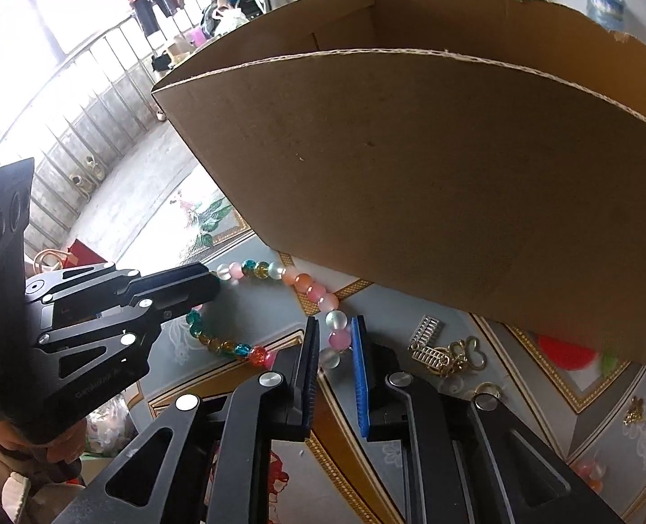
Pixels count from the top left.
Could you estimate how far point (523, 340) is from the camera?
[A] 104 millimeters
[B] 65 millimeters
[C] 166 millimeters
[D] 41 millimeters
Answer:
[A] 104 millimeters
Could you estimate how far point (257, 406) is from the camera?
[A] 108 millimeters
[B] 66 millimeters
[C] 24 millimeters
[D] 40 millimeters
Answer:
[B] 66 millimeters
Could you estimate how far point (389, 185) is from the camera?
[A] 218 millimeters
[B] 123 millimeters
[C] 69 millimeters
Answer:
[C] 69 millimeters
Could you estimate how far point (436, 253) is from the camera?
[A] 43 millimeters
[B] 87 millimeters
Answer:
[B] 87 millimeters
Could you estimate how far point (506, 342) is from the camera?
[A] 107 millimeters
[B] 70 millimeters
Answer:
[A] 107 millimeters
